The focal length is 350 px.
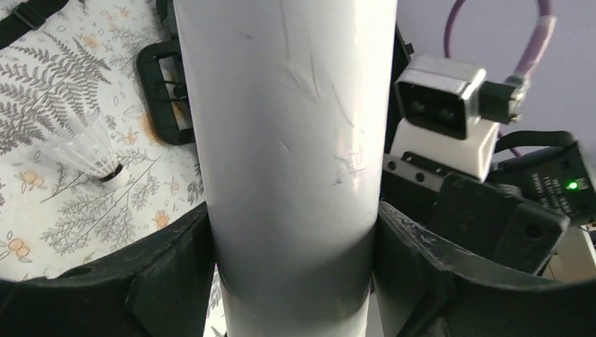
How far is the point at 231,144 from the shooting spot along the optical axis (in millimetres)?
89

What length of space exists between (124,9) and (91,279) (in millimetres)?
490

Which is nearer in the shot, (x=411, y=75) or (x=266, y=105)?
(x=266, y=105)

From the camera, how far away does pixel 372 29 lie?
8.0 centimetres

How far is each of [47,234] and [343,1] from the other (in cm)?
34.5

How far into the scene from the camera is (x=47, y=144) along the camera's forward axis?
0.321 m

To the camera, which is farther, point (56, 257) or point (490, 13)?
point (490, 13)

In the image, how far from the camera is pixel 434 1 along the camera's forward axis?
23.97 inches

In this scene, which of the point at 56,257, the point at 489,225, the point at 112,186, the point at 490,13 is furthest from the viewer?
the point at 490,13

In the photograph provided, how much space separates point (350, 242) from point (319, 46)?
60 millimetres

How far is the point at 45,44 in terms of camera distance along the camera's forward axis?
1.179 feet

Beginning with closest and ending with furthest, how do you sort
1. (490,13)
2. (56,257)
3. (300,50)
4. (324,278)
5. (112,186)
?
1. (300,50)
2. (324,278)
3. (56,257)
4. (112,186)
5. (490,13)

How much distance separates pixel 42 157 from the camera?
0.324 meters

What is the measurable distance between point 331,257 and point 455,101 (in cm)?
12.1

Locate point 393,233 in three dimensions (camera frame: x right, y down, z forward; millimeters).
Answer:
(30, 20, 107)

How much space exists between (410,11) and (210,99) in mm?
650

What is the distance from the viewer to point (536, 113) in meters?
0.667

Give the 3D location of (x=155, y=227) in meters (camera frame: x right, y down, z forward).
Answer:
(-0.161, 0.067, 0.393)

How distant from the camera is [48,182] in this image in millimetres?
322

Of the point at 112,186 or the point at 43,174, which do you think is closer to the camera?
the point at 43,174

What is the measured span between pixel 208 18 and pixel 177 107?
15.77 inches

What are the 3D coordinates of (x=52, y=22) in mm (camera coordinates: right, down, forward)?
(-265, -158, 373)

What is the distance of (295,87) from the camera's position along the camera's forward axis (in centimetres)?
8.0
